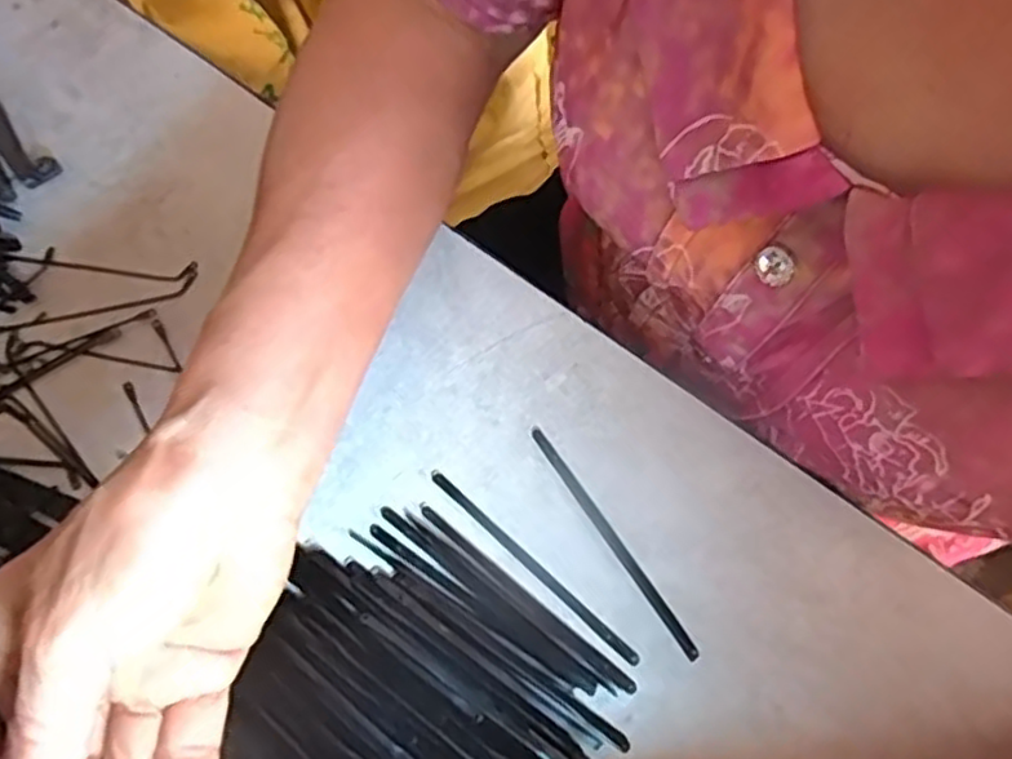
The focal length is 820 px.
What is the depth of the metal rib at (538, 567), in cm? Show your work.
Edges: (432, 472), (638, 663)
Actual size ≈ 10.5 cm
Apparent size = √((638 - 432)² + (663 - 472)²) = 281 px
Distance from the camera = focal length × actual size / apparent size = 820 × 10.5 / 281 = 30.6 cm
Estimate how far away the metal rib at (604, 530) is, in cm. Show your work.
Edges: (534, 428), (697, 658)
Actual size ≈ 10.6 cm
Apparent size = √((697 - 534)² + (658 - 428)²) = 282 px
Distance from the camera = focal length × actual size / apparent size = 820 × 10.6 / 282 = 30.8 cm
